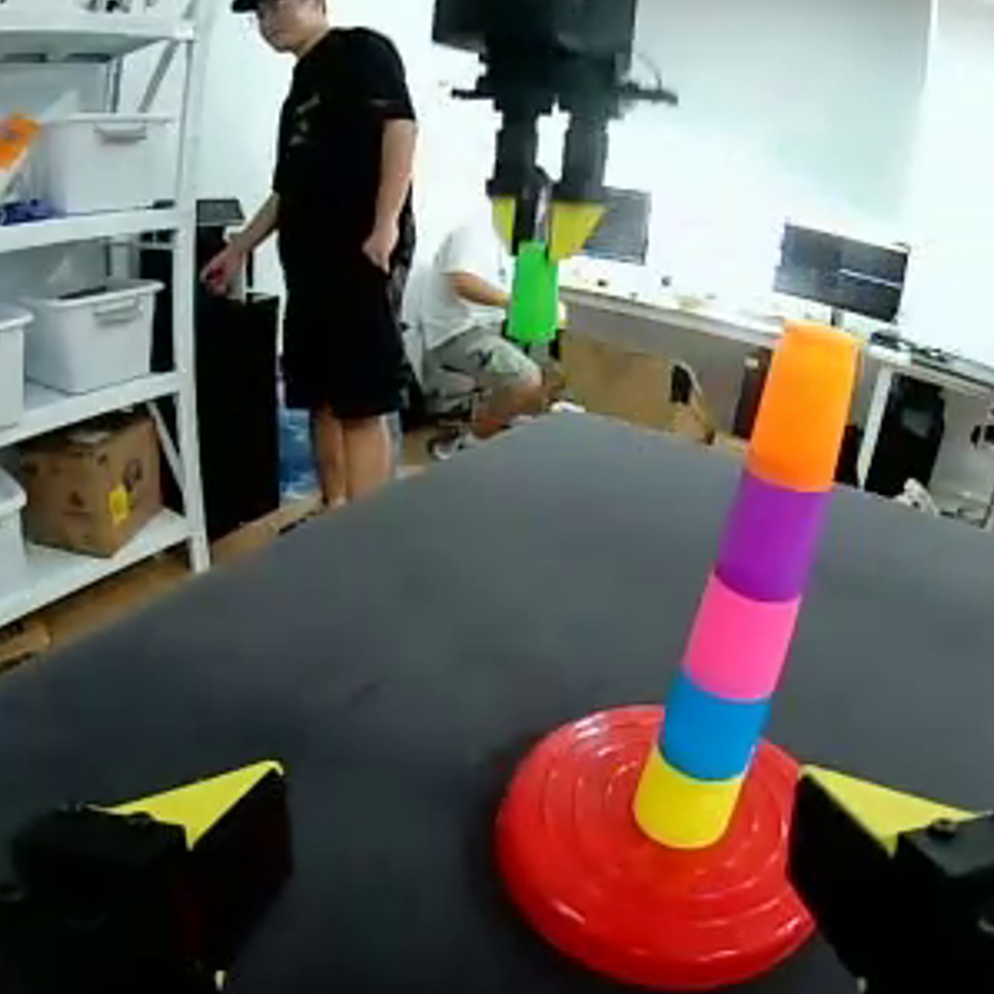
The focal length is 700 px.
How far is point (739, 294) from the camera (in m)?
3.026
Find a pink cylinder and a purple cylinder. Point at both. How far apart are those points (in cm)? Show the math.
Pink cylinder: pixel (739, 636), depth: about 24.9 cm
Purple cylinder: pixel (766, 546), depth: about 23.6 cm
Difference in the image plane: about 3.4 cm
Depth difference = 24.9 - 23.6 = 1.3 cm
Distance = sqrt(difference in the image plane^2 + depth difference^2) = sqrt(3.4^2 + 1.3^2) = 3.6 cm
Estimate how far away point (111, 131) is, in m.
1.113
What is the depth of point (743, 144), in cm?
283.1
